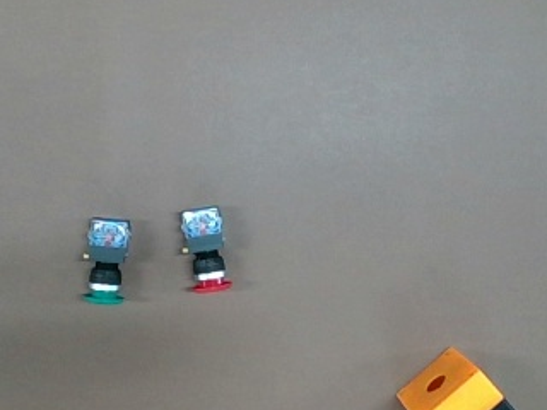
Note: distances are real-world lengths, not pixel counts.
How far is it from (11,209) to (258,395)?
295 millimetres

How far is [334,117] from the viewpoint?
0.624m

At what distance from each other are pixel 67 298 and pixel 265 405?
8.50 inches

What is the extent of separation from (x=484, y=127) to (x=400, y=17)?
130 millimetres

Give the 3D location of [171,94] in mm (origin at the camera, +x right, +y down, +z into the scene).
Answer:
(-95, -103, 612)

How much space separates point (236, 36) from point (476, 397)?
15.10 inches

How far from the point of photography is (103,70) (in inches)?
23.87

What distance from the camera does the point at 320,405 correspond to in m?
0.643

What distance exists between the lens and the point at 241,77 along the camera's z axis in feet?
2.019

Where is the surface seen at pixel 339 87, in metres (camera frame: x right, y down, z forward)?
(0.061, -0.110, 0.622)

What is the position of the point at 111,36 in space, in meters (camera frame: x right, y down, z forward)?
(-0.150, -0.156, 0.604)

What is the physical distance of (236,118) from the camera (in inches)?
24.34

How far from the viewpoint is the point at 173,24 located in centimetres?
60.7

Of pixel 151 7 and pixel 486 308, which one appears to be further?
pixel 486 308

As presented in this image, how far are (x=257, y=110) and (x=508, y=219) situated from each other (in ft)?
0.856

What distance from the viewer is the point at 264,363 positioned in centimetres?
63.6

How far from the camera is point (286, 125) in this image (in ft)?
2.039

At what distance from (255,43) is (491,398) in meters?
0.377

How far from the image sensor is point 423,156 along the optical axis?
2.075 ft
